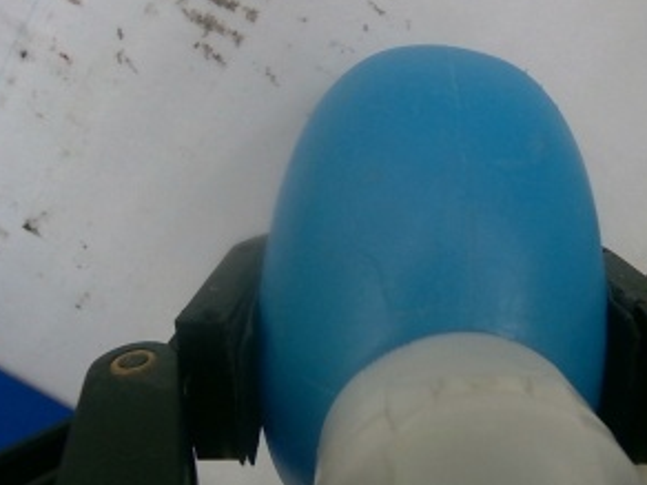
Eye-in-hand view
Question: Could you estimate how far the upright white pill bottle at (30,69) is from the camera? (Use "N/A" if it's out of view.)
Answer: N/A

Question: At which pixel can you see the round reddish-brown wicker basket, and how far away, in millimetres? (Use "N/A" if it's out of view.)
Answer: N/A

